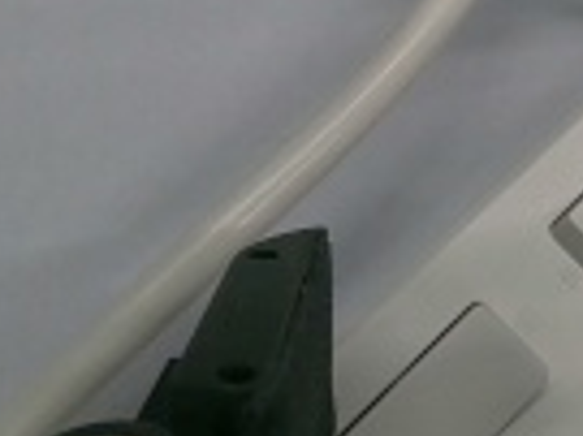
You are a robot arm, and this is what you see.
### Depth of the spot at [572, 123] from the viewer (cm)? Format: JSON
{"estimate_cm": 13.2}

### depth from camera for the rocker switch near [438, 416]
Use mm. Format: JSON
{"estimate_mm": 115}

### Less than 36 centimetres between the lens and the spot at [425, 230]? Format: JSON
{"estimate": true}

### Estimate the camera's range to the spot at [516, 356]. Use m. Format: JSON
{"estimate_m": 0.119}

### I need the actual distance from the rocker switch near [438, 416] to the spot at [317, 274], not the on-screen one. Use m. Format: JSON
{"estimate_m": 0.029}

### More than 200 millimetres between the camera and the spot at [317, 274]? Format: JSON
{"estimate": false}

